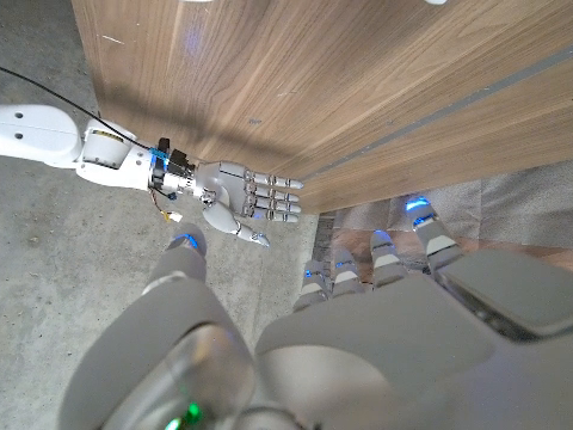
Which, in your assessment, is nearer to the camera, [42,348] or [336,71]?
[336,71]

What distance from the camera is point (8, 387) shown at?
23.29 inches

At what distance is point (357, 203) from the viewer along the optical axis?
0.864 metres

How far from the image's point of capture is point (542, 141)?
44.0cm

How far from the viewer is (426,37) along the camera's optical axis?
0.961 feet

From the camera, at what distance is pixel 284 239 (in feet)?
3.352

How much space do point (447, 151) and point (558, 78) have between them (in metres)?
0.182

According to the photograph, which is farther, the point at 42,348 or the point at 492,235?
the point at 42,348

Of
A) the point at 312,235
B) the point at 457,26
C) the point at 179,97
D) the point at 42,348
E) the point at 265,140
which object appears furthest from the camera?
the point at 312,235

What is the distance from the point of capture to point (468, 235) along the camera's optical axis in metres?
0.606

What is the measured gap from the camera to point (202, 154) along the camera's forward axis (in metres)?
0.657

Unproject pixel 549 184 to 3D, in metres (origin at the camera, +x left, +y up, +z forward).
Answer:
(-0.479, 0.050, 0.509)

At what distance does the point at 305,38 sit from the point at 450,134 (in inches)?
11.40

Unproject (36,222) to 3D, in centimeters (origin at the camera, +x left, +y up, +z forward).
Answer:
(65.6, -1.9, 66.2)

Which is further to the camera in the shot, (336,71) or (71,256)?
(71,256)

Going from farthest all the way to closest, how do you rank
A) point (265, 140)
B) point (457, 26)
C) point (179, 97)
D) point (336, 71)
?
1. point (265, 140)
2. point (179, 97)
3. point (336, 71)
4. point (457, 26)

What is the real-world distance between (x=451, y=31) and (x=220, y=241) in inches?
30.58

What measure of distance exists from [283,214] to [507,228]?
44.9 cm

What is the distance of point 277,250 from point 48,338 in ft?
2.304

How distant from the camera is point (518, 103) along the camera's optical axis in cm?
36.8

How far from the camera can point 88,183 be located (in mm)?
733

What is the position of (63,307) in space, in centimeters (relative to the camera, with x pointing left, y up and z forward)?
(59.3, -22.6, 66.5)

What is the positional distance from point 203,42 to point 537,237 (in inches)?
24.98
